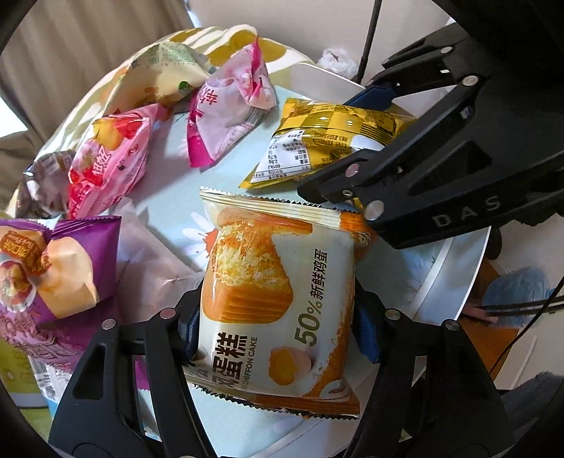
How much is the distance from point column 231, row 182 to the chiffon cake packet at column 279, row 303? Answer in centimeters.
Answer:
~10.5 cm
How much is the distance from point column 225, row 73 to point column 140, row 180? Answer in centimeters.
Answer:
~11.9 cm
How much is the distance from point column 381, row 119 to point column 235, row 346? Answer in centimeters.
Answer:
~11.9 cm
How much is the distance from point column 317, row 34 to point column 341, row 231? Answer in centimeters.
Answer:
~83.1 cm
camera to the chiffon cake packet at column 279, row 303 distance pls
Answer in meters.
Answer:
~0.071 m
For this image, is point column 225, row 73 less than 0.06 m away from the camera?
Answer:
No
